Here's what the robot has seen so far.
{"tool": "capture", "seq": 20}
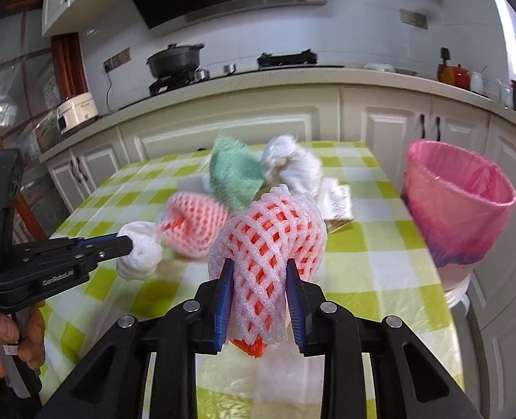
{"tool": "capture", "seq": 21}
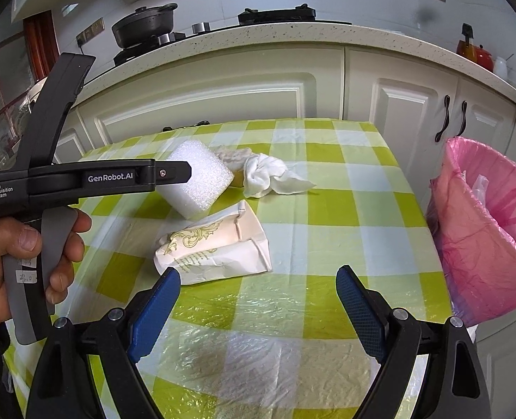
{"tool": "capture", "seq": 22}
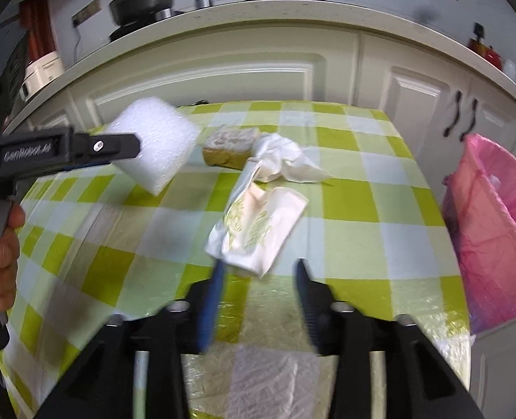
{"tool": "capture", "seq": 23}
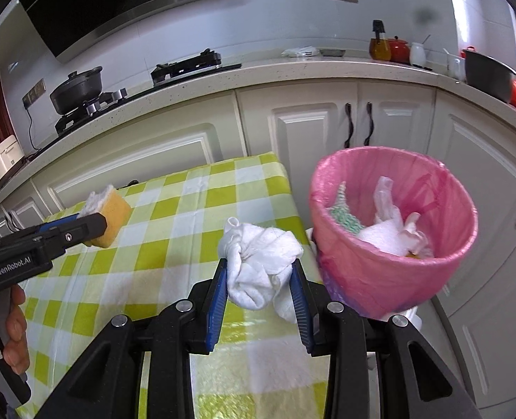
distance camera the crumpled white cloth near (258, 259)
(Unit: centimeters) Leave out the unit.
11.0
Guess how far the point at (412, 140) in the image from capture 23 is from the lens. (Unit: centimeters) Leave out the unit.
54.1
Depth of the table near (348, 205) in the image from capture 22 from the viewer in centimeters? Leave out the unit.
20.0
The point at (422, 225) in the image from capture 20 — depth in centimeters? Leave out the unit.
26.9
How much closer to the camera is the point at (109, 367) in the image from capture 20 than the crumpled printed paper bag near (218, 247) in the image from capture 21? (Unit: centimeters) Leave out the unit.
13.9
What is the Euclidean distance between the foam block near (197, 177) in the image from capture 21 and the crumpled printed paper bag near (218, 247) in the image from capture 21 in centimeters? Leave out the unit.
6.7
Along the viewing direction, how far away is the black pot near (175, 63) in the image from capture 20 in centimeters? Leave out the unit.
67.4
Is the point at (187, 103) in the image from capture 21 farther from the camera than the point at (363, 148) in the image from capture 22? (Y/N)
Y
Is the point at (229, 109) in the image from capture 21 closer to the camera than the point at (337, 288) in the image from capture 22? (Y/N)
N
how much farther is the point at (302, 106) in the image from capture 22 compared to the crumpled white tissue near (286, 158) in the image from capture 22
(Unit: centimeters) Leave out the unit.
15.1
